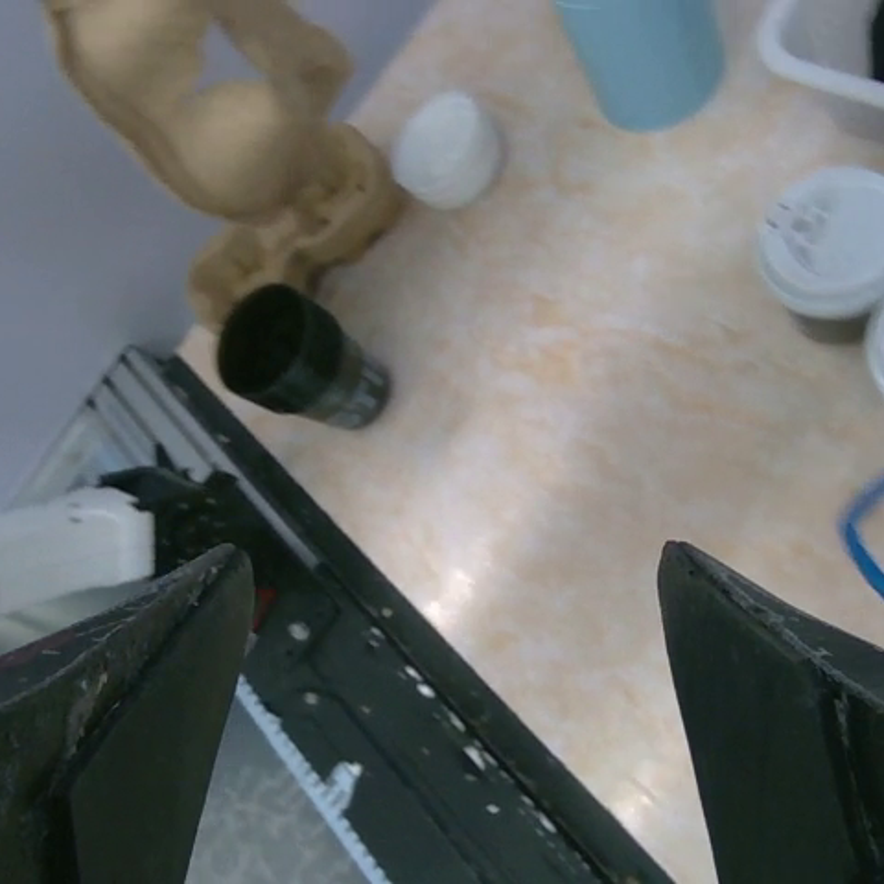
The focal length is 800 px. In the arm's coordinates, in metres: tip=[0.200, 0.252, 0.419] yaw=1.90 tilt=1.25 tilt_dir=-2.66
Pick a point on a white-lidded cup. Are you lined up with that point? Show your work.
White-lidded cup: pixel (840, 238)
Where the gripper would land if it went straight down: (735, 680)
Error right in the picture ~ 0.095 m
Error up in the picture ~ 0.231 m
Picture right, in the arm's axes = (cos(yaw), sin(yaw)) = (cos(1.90), sin(1.90)) = (-0.323, 0.946)
Picture up, in the arm's axes = (-sin(yaw), cos(yaw)) = (-0.946, -0.323)
Move = error right * picture right + error up * picture up = 0.095 * (-0.323, 0.946) + 0.231 * (-0.946, -0.323) = (-0.249, 0.015) m
Target = tip + move = (0.200, 0.252) + (-0.249, 0.015) = (-0.049, 0.267) m
Length of the move = sqrt((-0.249)**2 + 0.015**2) = 0.249 m
Lined up (within 0.02 m)? 0.249 >= 0.02, so no
